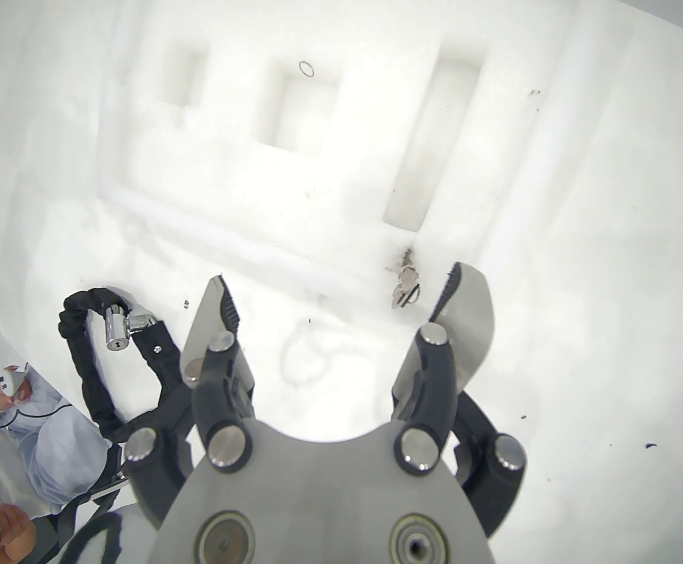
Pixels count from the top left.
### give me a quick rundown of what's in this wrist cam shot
An open two-finger gripper is over a white surface with rectangular recesses, with a small bunch of keys near the right finger, a black lock with a sleeve-like cover on the left, a thin ring at the top and part of a person at the lower left.

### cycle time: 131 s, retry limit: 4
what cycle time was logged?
The logged cycle time is 131 s.

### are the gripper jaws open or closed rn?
The jaws are open.

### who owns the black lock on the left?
Can't tell from the photo.

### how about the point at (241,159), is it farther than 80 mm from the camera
Yes.

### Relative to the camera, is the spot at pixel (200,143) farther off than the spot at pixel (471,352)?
Yes.

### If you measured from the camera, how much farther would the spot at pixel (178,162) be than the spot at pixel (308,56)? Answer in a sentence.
The extra depth of the spot at pixel (178,162) over the spot at pixel (308,56) is 36 mm.

